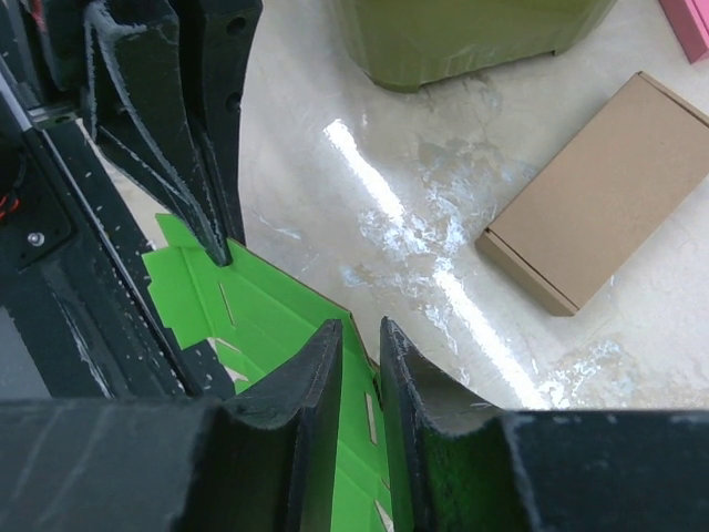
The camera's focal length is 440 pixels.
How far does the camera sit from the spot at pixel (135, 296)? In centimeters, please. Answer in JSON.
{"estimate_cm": 41.2}
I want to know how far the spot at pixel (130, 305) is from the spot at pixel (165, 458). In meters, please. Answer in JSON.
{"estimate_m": 0.432}
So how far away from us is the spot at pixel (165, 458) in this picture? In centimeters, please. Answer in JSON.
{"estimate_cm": 3.1}
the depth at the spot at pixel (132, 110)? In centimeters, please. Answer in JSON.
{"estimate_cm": 14.5}
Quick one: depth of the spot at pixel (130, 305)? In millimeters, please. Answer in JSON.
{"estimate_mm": 410}
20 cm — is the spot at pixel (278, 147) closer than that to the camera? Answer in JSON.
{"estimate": false}
